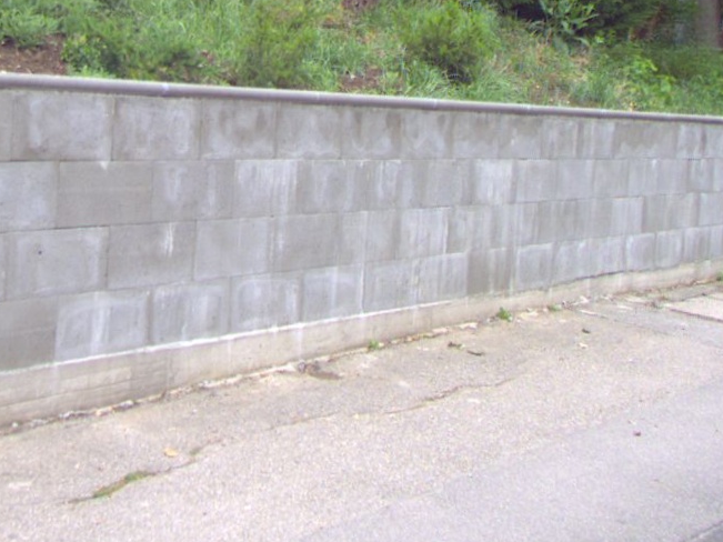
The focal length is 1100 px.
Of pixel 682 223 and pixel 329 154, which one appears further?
pixel 682 223

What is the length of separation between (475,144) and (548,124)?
0.80 m

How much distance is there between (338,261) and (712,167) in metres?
4.61

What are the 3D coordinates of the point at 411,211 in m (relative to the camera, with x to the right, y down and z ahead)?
(0.25, -0.30, 5.99)

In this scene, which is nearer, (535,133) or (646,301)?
(535,133)

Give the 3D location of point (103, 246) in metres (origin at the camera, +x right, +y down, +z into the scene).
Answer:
(-1.00, -0.08, 4.27)

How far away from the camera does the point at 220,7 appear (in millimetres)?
7833

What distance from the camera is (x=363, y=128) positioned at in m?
5.53

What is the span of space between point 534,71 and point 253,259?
6.05 metres

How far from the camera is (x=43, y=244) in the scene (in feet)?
13.2

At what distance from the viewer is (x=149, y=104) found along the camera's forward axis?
14.3 feet

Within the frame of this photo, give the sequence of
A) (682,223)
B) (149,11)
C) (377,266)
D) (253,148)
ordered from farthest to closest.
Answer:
1. (682,223)
2. (149,11)
3. (377,266)
4. (253,148)

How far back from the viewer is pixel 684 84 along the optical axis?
12.8 metres

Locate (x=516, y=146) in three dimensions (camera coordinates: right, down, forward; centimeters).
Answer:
(87, -71, 679)

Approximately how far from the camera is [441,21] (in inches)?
348

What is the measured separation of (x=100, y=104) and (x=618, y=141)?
4.49 metres

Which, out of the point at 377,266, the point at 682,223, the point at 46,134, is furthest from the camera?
the point at 682,223

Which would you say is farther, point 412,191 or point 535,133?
point 535,133

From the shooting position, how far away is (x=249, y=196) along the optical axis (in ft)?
16.2

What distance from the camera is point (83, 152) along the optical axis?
4128mm

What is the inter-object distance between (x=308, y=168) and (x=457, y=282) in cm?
146

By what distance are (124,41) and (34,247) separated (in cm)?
231

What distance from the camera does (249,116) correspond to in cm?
488
